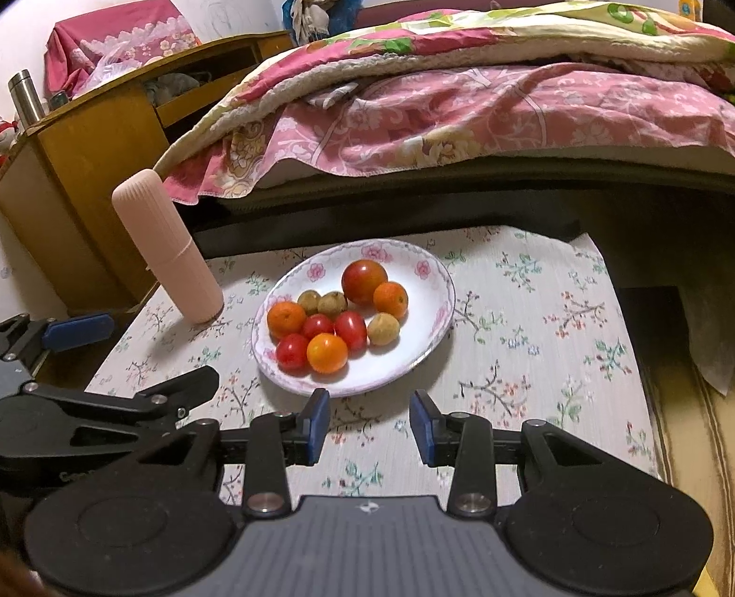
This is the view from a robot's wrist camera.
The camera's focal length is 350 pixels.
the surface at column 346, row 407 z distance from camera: 265 millimetres
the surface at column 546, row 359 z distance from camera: 245 millimetres
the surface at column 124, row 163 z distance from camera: 645 millimetres
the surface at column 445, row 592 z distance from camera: 35 millimetres
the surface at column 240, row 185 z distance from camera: 388 millimetres
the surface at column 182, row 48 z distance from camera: 1086 millimetres
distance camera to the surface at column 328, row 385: 273 millimetres
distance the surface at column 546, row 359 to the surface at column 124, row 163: 900 millimetres
